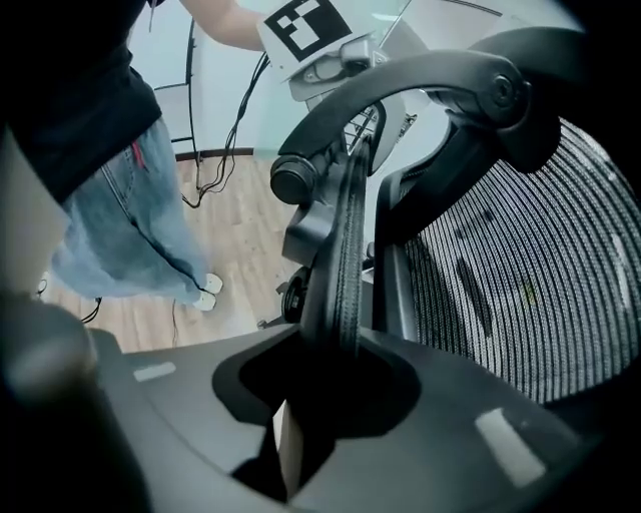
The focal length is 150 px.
In this photo, of the spot at pixel (246, 314) and the spot at pixel (279, 210), the more distant one is the spot at pixel (279, 210).
Looking through the camera, the spot at pixel (266, 150) is about 143 cm away.
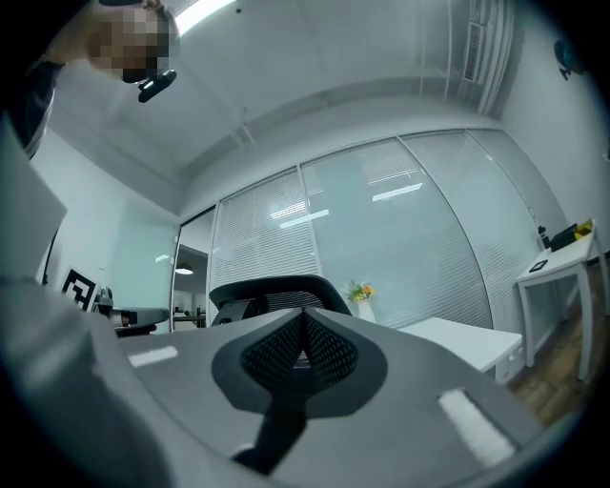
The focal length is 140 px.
In this photo, of the spot at pixel (291, 114) and the spot at pixel (224, 234), the more distant one is the spot at pixel (291, 114).
Looking through the camera, the spot at pixel (272, 238) is about 118 cm away.
